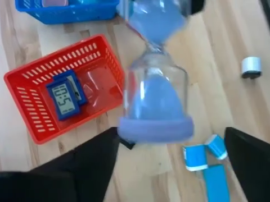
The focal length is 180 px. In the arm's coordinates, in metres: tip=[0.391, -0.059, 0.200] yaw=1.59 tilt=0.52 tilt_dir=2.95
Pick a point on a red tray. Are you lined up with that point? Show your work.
Red tray: at (27, 112)
Spot straight below the gripper: (174, 134)
Gap right in the picture ≈ -0.175 m
Gap up in the picture ≈ 0.027 m
Picture right, in the arm's axes = (cos(yaw), sin(yaw)) = (cos(1.59), sin(1.59)) = (-0.019, 1.000)
Picture up, in the arm's axes = (-sin(yaw), cos(yaw)) = (-1.000, -0.019)
Move = gap right × picture right + gap up × picture up = -0.175 × (-0.019, 1.000) + 0.027 × (-1.000, -0.019) = (-0.024, -0.176) m
Target = tip + move = (0.391, -0.059) + (-0.024, -0.176) = (0.367, -0.235) m
Length of the move = √((-0.024)² + (-0.176)²) = 0.178 m
Lined up (within 0.02 m)? 0.178 ≥ 0.02, so no
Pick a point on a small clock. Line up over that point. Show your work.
Small clock: at (65, 100)
Spot straight below the gripper: (174, 134)
Gap right in the picture ≈ -0.133 m
Gap up in the picture ≈ 0.050 m
Picture right, in the arm's axes = (cos(yaw), sin(yaw)) = (cos(1.59), sin(1.59)) = (-0.019, 1.000)
Picture up, in the arm's axes = (-sin(yaw), cos(yaw)) = (-1.000, -0.019)
Move = gap right × picture right + gap up × picture up = -0.133 × (-0.019, 1.000) + 0.050 × (-1.000, -0.019) = (-0.047, -0.134) m
Target = tip + move = (0.391, -0.059) + (-0.047, -0.134) = (0.344, -0.193) m
Length of the move = √((-0.047)² + (-0.134)²) = 0.142 m
Lined up before moving (within 0.02 m)? 0.142 ≥ 0.02, so no
